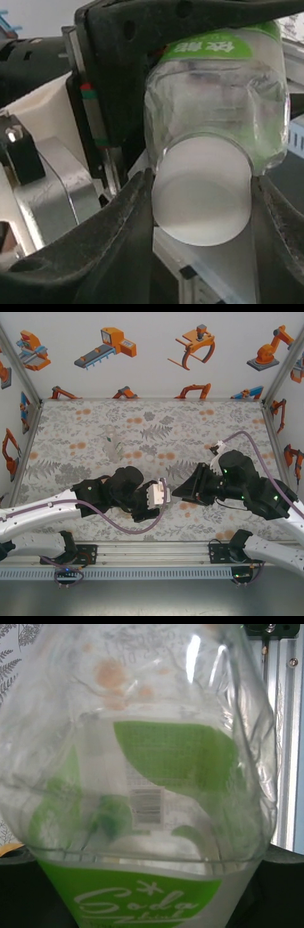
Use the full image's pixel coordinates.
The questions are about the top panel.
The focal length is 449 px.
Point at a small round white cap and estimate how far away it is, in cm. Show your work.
Pixel: (199, 204)
Endpoints: (201, 137), (201, 246)
Span in the image = 246 - 137 = 109 px
Actual span: about 3.4 cm
Distance = focal length * actual span / span in the image = 449 * 3.4 / 109 = 14.0 cm
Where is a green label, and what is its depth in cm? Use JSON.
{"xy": [210, 48], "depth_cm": 18.5}
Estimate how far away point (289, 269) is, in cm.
7.6
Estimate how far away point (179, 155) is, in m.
0.136
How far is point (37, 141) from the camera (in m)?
0.165
